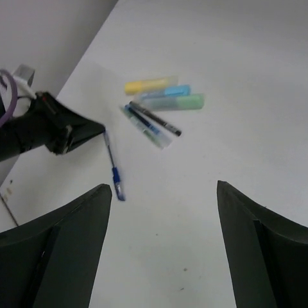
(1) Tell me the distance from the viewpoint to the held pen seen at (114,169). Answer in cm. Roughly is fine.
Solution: 49 centimetres
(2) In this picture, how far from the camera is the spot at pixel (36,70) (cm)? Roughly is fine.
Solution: 67 centimetres
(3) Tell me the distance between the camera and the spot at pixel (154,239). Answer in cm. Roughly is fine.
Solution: 41 centimetres
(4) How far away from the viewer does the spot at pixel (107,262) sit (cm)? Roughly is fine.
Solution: 44 centimetres
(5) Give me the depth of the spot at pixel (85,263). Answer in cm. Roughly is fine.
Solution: 11 centimetres
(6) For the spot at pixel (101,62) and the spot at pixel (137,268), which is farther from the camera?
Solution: the spot at pixel (101,62)
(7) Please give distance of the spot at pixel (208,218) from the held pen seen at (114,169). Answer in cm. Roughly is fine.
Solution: 20 centimetres
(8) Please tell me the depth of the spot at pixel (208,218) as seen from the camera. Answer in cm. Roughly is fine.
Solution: 37 centimetres
